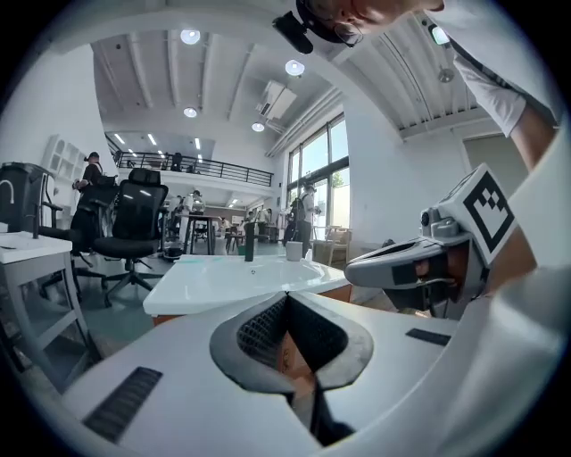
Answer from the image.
<question>What's the camera depth reading for the sink at (x=233, y=276) (meters)?</question>
<answer>About 0.4 m.</answer>
<question>Find the distance between the spot at (x=176, y=127) and the spot at (x=352, y=155). [meters]</question>
<answer>About 7.9 m.</answer>
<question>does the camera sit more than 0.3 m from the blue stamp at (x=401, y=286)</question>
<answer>Blue stamp not visible.</answer>
